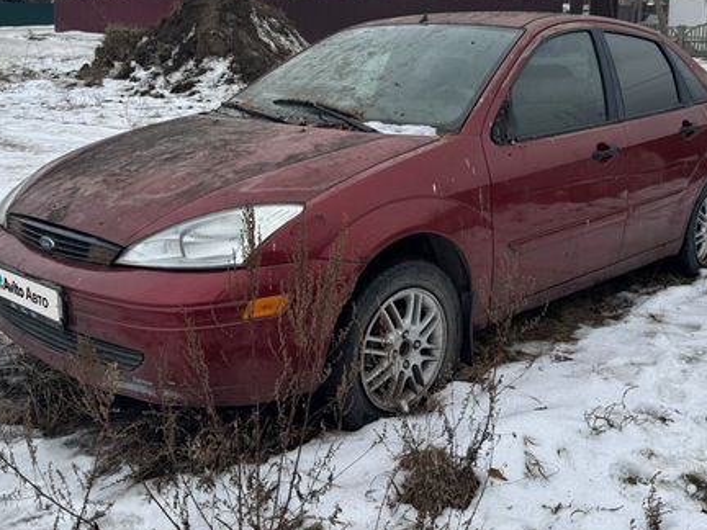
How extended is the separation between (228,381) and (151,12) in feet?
117

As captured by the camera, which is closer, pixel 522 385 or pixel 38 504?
pixel 38 504

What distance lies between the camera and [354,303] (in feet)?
9.18

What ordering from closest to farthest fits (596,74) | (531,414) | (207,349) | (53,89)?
(207,349)
(531,414)
(596,74)
(53,89)

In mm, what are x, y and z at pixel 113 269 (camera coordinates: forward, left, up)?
(2690, 773, -10)

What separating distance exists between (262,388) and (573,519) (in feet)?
3.42

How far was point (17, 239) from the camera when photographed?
3.12m

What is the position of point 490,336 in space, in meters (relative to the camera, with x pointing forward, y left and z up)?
(3.85, -0.65, -0.34)

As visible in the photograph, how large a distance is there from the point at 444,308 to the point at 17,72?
55.7 feet

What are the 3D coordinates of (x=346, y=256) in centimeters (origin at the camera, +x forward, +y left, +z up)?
(272, 2, 3)

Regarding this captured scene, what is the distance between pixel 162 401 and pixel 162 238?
1.90 ft

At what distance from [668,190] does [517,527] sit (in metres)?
2.44

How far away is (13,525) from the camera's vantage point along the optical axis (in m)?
2.51

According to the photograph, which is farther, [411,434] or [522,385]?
[522,385]

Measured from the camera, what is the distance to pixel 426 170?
3.02 metres

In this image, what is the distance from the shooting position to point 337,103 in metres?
3.62

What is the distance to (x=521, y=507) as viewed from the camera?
2.51 m

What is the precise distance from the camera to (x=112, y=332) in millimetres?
2644

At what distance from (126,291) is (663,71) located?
323 centimetres

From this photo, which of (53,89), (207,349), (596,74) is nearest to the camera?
(207,349)

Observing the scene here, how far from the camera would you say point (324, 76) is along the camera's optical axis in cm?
394

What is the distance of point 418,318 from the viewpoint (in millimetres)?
3035

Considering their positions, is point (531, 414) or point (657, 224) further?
point (657, 224)
